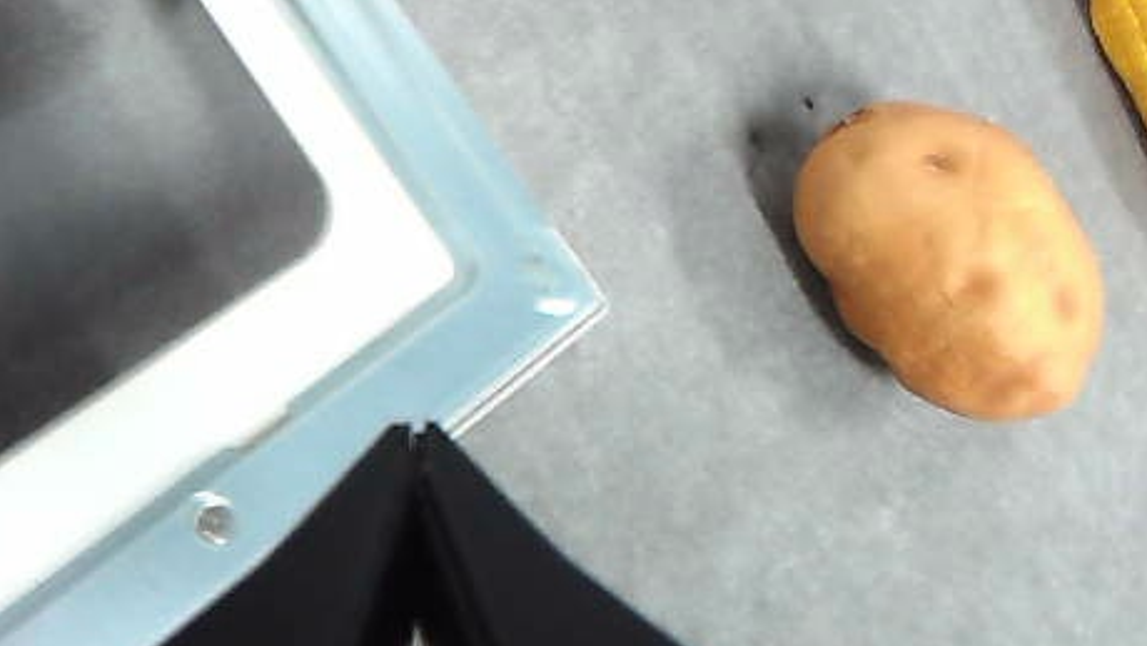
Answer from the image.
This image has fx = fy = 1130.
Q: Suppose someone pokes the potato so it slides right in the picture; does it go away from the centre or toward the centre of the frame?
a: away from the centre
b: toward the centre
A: a
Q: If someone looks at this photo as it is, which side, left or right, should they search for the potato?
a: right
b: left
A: a
